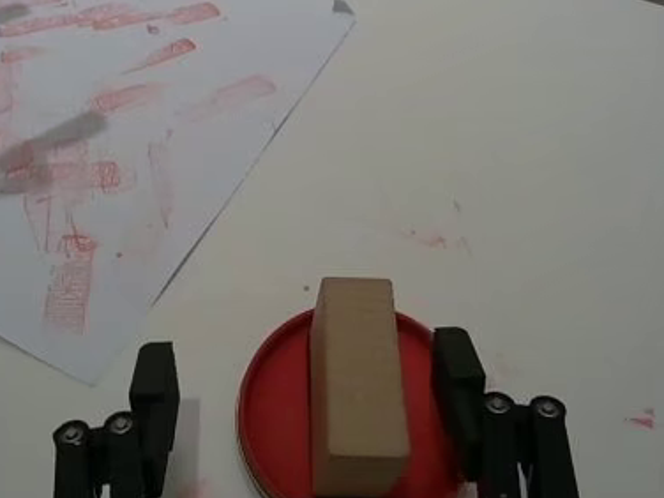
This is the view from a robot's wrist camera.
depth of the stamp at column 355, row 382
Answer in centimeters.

16.1cm

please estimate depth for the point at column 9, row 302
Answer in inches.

8.5in

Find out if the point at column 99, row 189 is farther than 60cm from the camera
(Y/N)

N

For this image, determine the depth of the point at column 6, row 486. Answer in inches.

7.3in

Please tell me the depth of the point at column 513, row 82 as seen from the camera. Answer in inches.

11.8in

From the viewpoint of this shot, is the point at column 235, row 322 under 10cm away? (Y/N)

N

